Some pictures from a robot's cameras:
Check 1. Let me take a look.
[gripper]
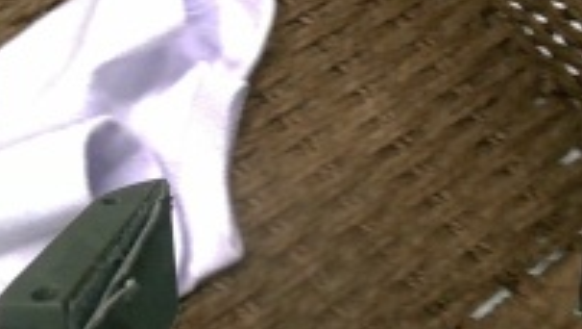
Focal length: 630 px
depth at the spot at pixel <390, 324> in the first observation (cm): 20.6
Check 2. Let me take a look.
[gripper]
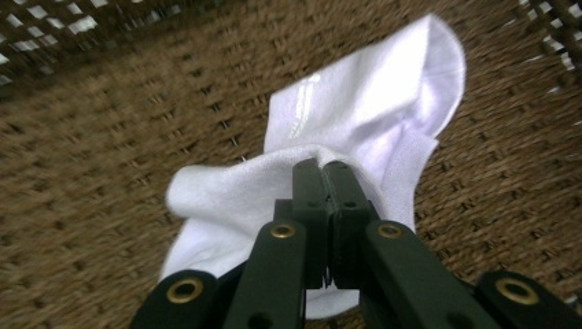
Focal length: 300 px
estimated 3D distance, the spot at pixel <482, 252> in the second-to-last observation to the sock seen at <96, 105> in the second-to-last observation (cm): 13.7
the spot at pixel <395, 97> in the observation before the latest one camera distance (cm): 22.9
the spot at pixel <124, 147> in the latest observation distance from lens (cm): 16.1
